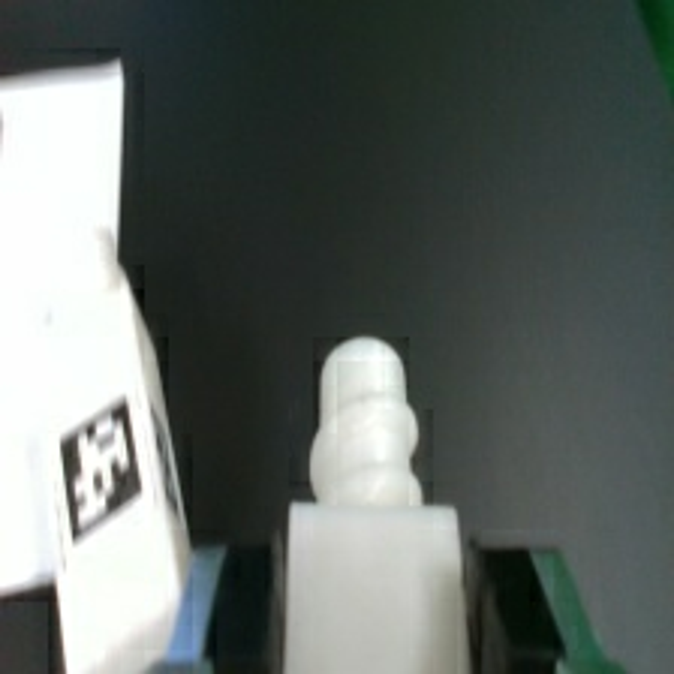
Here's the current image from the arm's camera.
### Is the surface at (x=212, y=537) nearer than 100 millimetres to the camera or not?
no

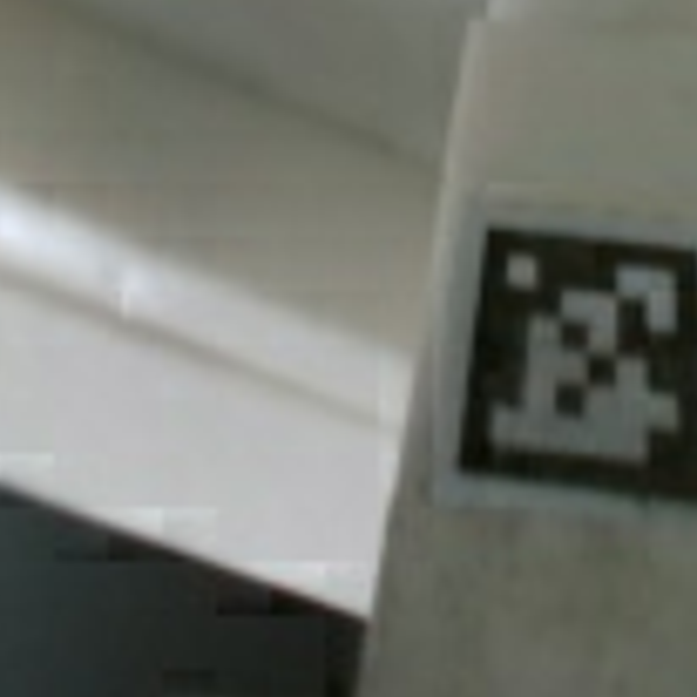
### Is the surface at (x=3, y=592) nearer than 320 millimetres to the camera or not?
yes

